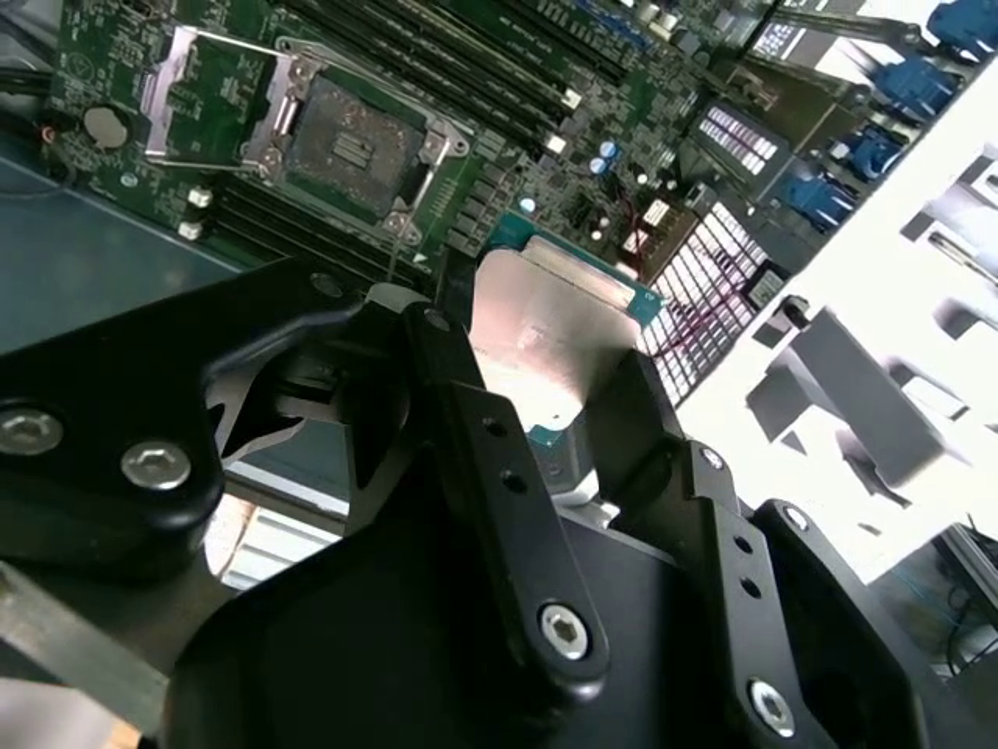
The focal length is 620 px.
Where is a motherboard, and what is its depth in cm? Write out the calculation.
Position in the image: (376, 139)
Edges: (53, 144), (677, 144)
Size in the image = 677 - 53 = 624 px
Real size ≈ 32.2 cm
Depth = focal length × real size / size in the image = 620 × 32.2 / 624 = 32.0 cm
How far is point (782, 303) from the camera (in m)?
0.20
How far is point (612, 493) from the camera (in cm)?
13.2
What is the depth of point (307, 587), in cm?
6.2
